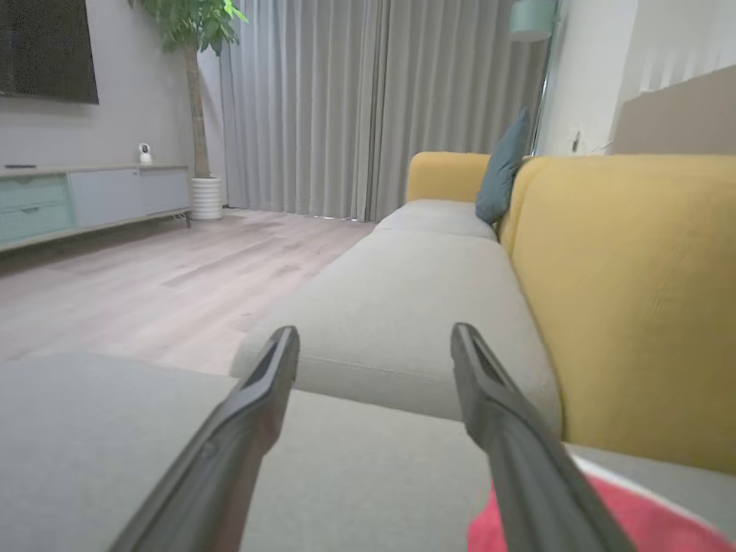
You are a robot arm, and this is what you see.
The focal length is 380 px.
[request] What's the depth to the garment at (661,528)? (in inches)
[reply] Somewhere near 7.7in.
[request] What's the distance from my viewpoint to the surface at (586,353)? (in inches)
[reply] The surface at (586,353) sits about 21.8in away.
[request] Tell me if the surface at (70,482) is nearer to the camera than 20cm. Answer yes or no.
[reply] no
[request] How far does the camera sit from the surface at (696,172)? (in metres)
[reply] The camera is 0.458m from the surface at (696,172).
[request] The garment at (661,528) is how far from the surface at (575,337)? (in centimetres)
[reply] Estimated: 43.9cm.
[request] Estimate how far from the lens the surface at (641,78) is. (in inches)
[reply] It's roughly 56.6in from the lens.
